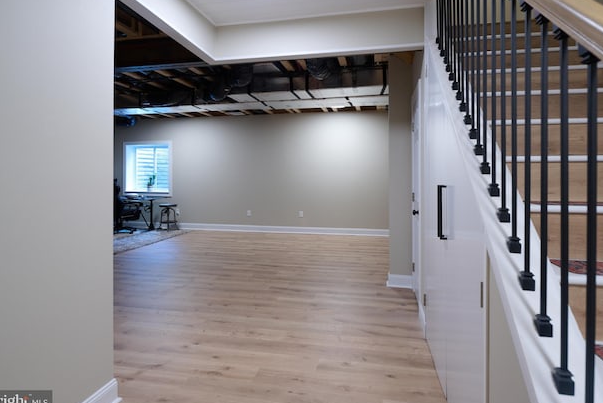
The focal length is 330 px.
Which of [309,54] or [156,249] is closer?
[309,54]

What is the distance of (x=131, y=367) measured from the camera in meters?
2.20

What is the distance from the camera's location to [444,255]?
1.90 meters

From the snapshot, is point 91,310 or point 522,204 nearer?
point 522,204

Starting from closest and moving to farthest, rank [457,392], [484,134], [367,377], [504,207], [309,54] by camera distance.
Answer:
1. [504,207]
2. [484,134]
3. [457,392]
4. [367,377]
5. [309,54]

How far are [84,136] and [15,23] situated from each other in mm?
508

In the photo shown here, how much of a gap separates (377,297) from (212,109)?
16.7ft

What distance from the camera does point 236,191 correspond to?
7.86 metres

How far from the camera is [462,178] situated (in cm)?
150

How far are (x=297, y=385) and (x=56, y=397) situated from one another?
1201mm

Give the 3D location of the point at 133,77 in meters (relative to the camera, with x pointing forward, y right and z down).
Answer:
(4.95, -2.50, -1.85)

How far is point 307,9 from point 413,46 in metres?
0.91

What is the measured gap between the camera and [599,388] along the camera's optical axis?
77 cm

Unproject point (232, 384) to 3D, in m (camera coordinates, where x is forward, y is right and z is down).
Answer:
(2.00, -0.41, 1.09)

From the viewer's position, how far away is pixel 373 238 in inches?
271

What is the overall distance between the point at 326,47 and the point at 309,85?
6.78 feet

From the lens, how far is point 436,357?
212 cm

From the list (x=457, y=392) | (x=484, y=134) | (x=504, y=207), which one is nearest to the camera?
(x=504, y=207)

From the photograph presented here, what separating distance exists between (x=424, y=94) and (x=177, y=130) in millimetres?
6776

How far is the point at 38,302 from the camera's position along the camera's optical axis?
143cm

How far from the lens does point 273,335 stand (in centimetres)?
263

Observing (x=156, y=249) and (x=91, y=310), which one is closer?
(x=91, y=310)

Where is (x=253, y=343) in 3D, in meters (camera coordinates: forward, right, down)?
(2.50, -0.36, 1.06)
